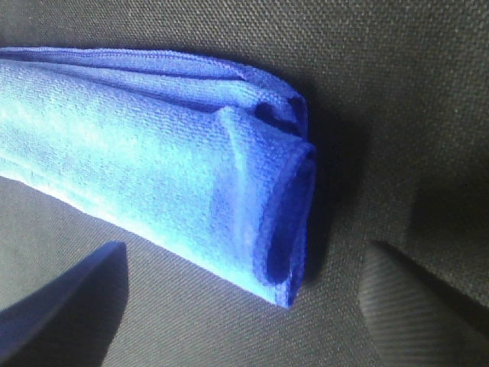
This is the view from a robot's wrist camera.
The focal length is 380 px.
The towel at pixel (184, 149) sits five centimetres from the gripper's fingertips.
